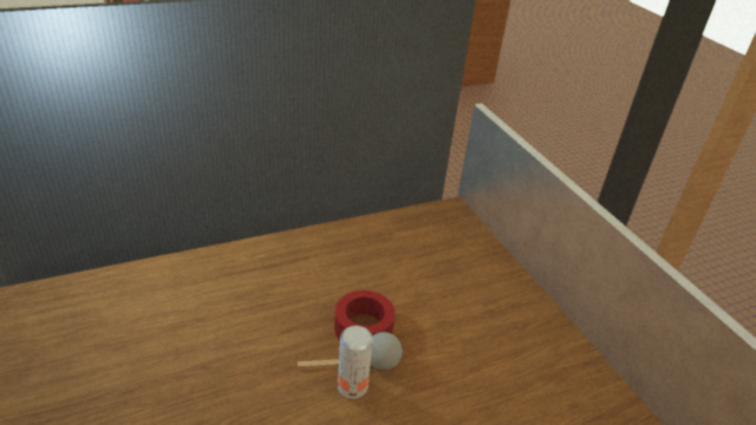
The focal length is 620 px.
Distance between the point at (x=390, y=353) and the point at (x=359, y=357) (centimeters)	10 centimeters
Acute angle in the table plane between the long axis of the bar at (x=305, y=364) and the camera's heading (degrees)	79 deg
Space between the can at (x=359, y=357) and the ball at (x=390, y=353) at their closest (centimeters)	2 centimeters
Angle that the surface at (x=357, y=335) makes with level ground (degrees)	0 deg
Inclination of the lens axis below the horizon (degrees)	37 deg
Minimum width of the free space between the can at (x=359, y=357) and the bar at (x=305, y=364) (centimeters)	2 centimeters
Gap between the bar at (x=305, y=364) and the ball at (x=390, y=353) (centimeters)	3 centimeters
